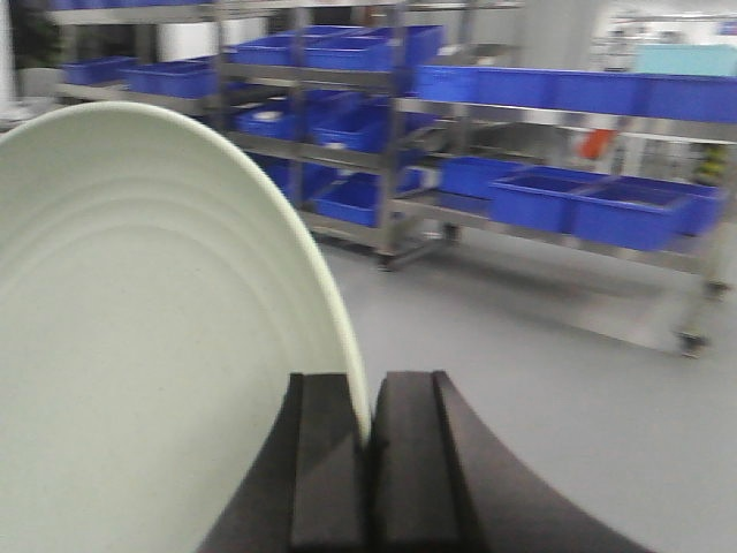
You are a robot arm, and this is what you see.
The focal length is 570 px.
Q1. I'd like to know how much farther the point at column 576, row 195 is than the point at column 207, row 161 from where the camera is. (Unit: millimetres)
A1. 1949 millimeters behind.

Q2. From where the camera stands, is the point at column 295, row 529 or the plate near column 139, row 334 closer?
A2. The point at column 295, row 529 is in front.

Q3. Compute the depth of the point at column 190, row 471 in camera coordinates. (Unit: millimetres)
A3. The point at column 190, row 471 sits about 168 millimeters away.

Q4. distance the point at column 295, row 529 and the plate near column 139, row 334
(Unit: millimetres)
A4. They're about 117 millimeters apart.

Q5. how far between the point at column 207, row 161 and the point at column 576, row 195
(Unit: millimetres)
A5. ~2121 millimeters

